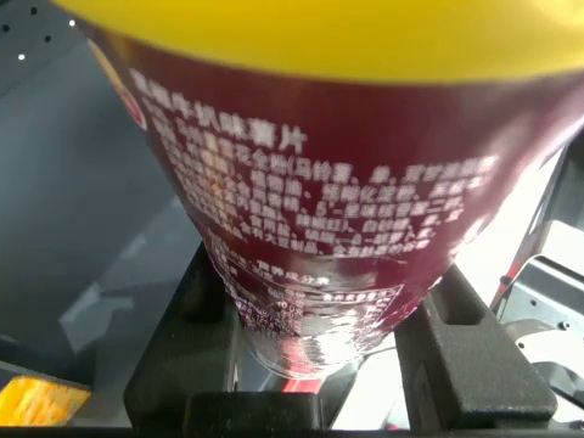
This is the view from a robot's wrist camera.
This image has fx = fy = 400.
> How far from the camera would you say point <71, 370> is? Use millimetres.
198 mm
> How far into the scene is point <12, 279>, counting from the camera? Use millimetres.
215 mm
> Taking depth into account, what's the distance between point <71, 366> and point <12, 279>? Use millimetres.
62 mm
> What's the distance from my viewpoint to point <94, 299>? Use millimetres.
218 mm
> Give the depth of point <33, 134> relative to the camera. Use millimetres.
267 mm
